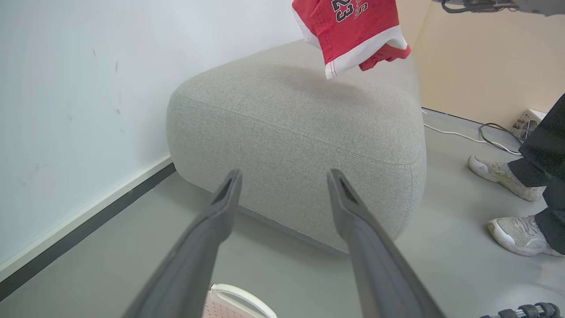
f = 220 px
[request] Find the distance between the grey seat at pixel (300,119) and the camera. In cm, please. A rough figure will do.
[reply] 38 cm
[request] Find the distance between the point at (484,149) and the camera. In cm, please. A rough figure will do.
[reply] 102 cm
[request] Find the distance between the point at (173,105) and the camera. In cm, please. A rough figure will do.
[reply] 44 cm
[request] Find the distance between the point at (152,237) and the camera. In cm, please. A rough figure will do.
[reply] 51 cm
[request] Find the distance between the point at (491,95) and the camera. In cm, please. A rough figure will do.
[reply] 111 cm
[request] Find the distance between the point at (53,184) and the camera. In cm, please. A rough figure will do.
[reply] 40 cm
